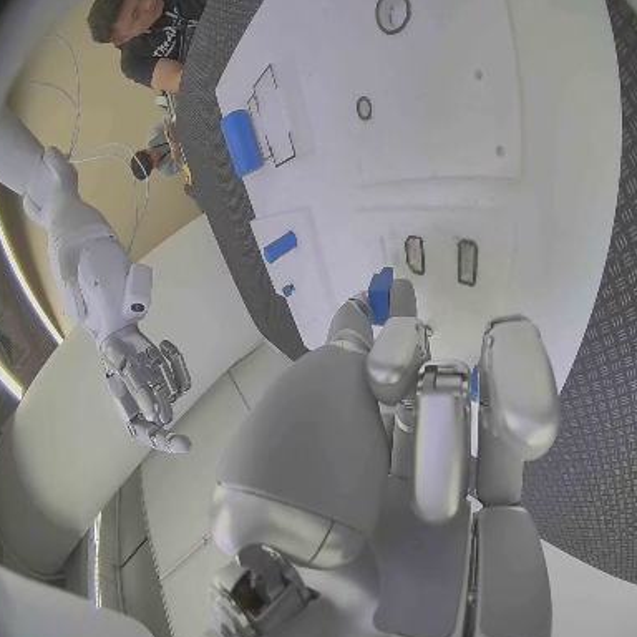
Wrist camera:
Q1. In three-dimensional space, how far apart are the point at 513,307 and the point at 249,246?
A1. Roughly 422 mm

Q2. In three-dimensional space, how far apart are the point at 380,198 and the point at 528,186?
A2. Roughly 94 mm

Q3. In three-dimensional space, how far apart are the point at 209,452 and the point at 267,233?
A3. Roughly 1281 mm

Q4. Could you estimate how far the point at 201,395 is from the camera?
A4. Roughly 1428 mm

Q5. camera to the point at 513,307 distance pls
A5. Roughly 100 mm

